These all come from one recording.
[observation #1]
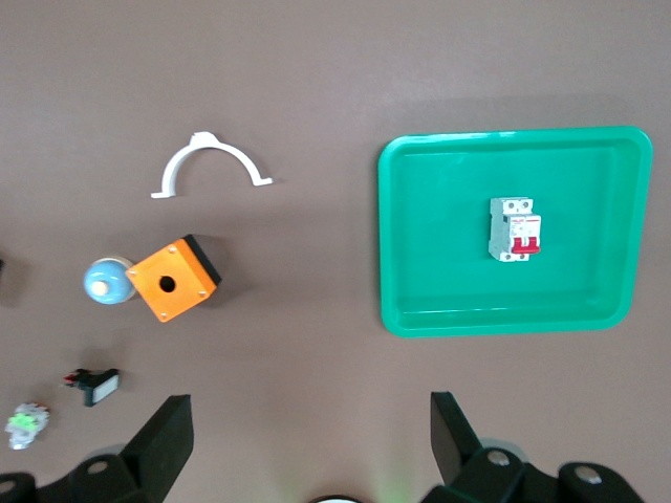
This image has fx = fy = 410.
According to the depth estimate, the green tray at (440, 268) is 54.7cm from the camera.
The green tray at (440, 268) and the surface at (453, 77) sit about 24.0cm from each other.
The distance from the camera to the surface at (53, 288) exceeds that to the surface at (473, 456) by 44.7cm.
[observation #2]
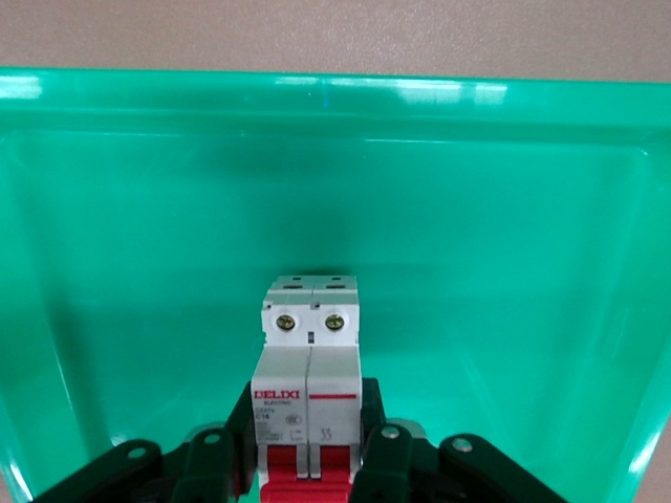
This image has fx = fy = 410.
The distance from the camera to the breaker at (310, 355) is 14.4cm.
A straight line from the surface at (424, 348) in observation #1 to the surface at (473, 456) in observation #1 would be 48.3cm long.
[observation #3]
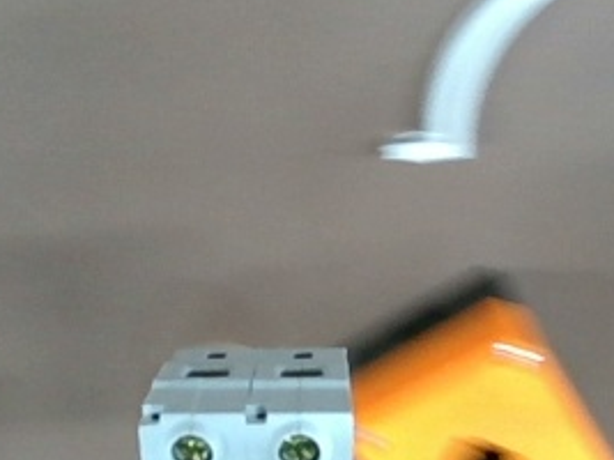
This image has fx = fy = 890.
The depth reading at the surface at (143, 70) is 32.5cm.
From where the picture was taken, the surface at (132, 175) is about 33.9cm away.
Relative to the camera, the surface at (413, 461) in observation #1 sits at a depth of 62.6cm.
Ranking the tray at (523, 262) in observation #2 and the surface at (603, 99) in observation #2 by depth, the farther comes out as the tray at (523, 262) in observation #2.
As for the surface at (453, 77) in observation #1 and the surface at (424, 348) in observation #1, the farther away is the surface at (424, 348) in observation #1.
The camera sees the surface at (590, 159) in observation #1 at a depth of 51.0cm.
